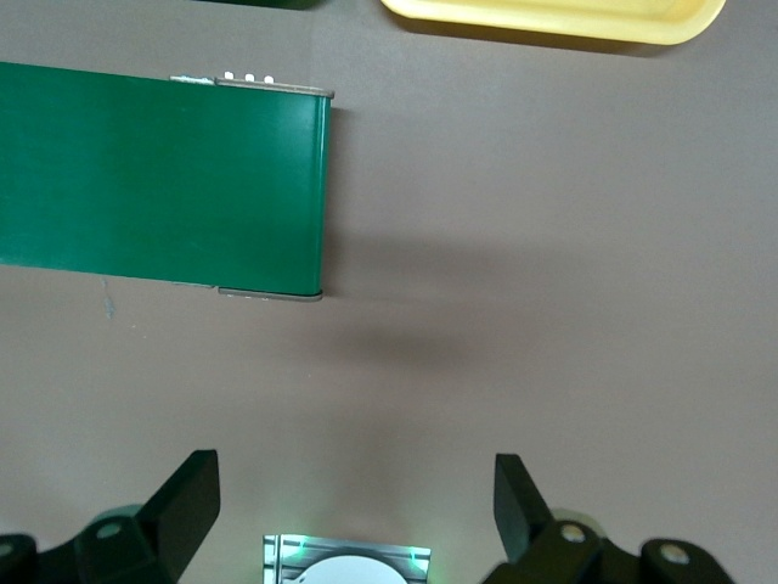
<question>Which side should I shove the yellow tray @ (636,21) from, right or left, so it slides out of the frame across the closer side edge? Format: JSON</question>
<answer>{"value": "left"}</answer>
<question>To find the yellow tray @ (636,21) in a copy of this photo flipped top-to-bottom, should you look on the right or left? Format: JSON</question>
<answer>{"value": "right"}</answer>
